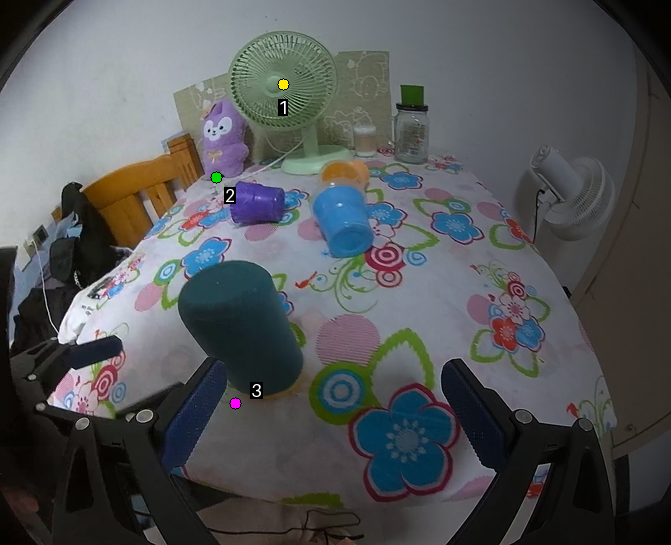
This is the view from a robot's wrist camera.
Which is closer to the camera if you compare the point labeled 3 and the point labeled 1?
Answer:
the point labeled 3
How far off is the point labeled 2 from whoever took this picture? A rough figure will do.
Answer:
61 cm
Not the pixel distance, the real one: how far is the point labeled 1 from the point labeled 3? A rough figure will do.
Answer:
49 cm
